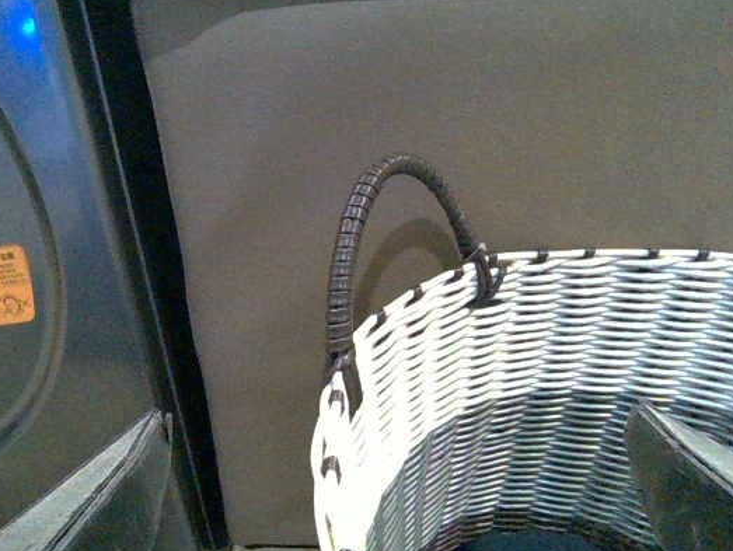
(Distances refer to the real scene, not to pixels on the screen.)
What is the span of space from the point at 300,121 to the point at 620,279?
0.780ft

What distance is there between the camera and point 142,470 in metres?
0.084

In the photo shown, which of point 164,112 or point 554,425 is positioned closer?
point 164,112

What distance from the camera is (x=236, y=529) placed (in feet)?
1.729

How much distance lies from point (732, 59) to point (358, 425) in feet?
0.960

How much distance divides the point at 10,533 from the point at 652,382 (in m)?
0.444

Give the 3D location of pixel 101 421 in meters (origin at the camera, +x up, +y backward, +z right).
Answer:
(-0.115, -0.424, -0.208)

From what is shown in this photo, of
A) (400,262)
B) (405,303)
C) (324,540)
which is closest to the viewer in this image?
(324,540)

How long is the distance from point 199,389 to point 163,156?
211mm

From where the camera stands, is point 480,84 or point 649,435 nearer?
point 649,435

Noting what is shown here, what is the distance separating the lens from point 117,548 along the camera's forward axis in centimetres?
7.7

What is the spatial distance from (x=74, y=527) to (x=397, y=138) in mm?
305

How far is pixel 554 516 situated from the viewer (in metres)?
0.489

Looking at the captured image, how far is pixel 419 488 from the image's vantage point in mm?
403

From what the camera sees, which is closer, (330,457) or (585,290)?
(330,457)

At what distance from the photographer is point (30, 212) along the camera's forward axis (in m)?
0.345

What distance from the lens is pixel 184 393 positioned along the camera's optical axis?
0.452 m

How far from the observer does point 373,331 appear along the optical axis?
291mm

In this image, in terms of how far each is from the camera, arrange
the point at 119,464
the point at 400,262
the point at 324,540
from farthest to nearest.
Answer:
the point at 400,262, the point at 324,540, the point at 119,464

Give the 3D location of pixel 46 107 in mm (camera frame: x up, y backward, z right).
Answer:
(97, -312, -183)

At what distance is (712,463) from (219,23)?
31.5 cm

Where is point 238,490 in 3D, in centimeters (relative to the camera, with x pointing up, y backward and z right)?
(-19.7, -49.9, -11.7)

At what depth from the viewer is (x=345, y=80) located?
12.88 inches
